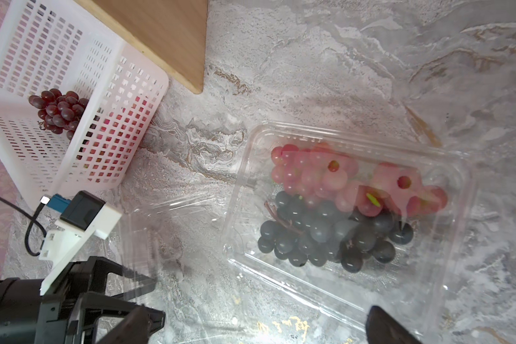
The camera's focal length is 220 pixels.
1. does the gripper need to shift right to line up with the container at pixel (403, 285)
yes
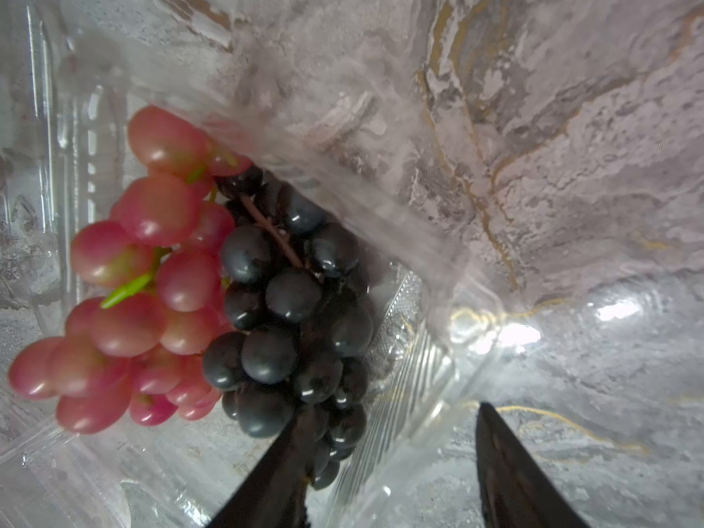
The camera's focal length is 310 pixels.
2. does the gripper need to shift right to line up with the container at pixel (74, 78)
no
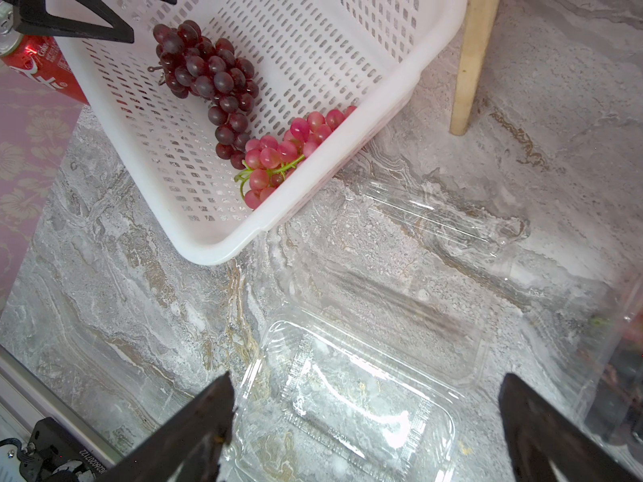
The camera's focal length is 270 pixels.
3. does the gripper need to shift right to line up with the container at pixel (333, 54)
no
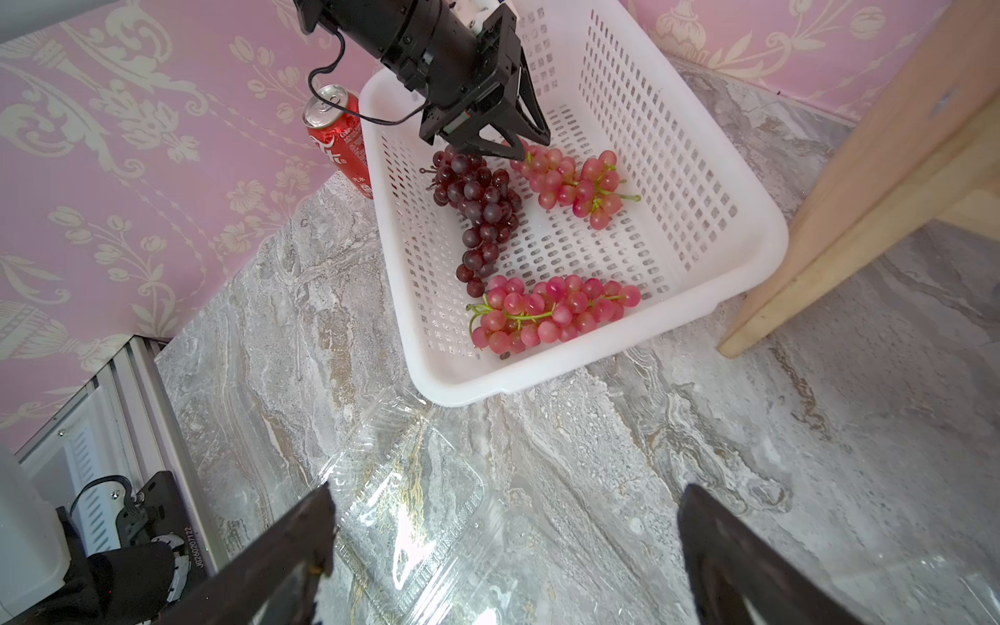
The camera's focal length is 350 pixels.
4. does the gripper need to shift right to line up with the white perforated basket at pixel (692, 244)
yes
